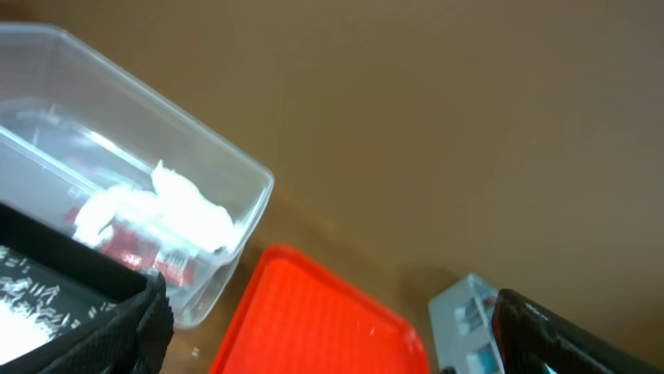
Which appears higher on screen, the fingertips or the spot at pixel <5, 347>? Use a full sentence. In the frame, the fingertips appear higher than the spot at pixel <5, 347>.
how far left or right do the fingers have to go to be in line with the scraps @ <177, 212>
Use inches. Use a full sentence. The lateral move that lines the hand up with the scraps @ <177, 212> is 7.4in to the left.
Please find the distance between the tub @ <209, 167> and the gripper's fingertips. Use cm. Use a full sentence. The Euclidean distance from the gripper fingertips to the tub @ <209, 167> is 38.5cm.
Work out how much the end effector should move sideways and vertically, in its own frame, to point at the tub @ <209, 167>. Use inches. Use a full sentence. The in-plane displacement from the gripper axis to the tub @ <209, 167> amounts to 6.4in to the left and 3.8in down.
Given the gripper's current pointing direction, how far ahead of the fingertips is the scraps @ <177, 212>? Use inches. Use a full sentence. In the gripper's forward direction, the gap from the tips to the scraps @ <177, 212> measures 11.1in.
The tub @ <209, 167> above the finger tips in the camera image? Yes.
